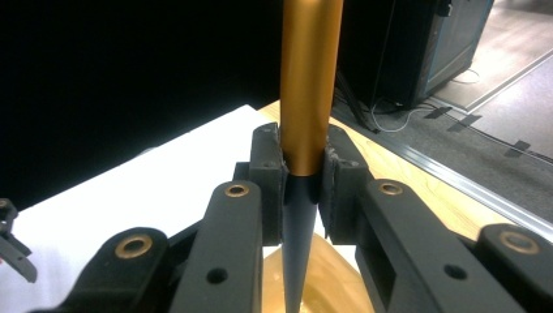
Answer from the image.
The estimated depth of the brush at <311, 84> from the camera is 8.2 cm.
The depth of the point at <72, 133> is 57.0 cm.
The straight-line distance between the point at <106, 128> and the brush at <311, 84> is 64.4 cm.
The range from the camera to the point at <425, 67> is 139.2 cm.
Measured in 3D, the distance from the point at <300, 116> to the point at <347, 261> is 14.9 cm.
